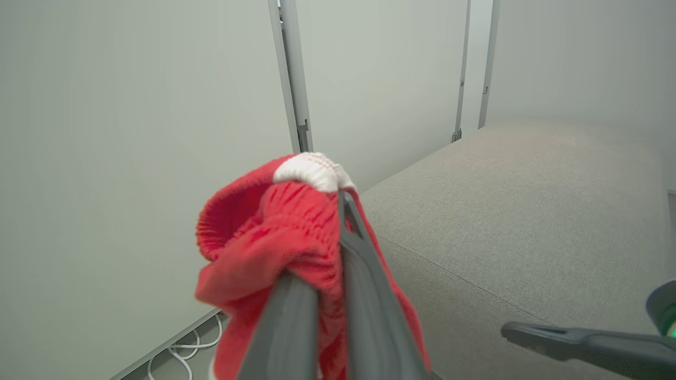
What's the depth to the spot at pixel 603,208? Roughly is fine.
Depth: 448mm.
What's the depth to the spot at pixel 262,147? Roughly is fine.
Depth: 674mm.
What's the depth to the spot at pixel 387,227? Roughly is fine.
Depth: 506mm.
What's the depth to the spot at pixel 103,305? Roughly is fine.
Depth: 501mm.
